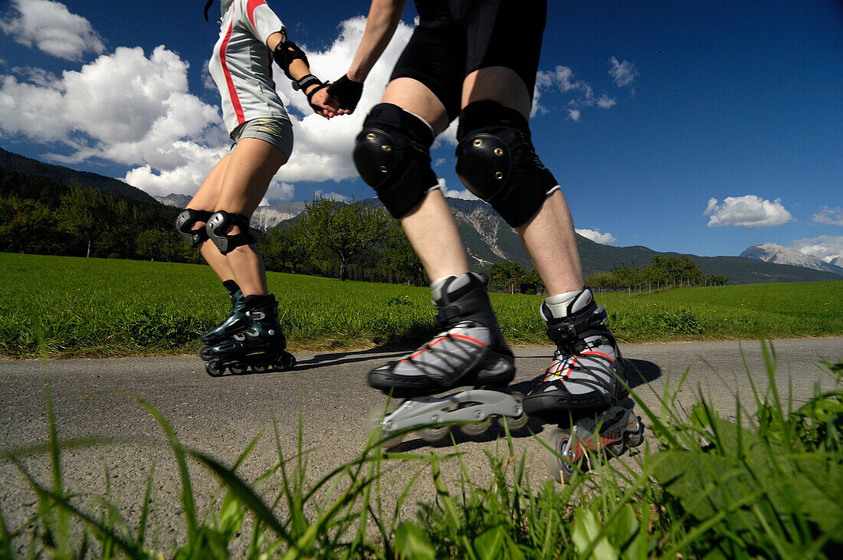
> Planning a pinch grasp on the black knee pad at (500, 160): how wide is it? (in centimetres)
approximately 16.4 centimetres
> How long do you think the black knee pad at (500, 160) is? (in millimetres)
approximately 272 millimetres
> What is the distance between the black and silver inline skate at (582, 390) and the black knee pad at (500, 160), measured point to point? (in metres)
approximately 0.483 metres
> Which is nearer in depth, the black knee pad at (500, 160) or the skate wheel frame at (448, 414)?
the skate wheel frame
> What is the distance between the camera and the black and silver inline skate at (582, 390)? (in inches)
approximately 32.9 inches
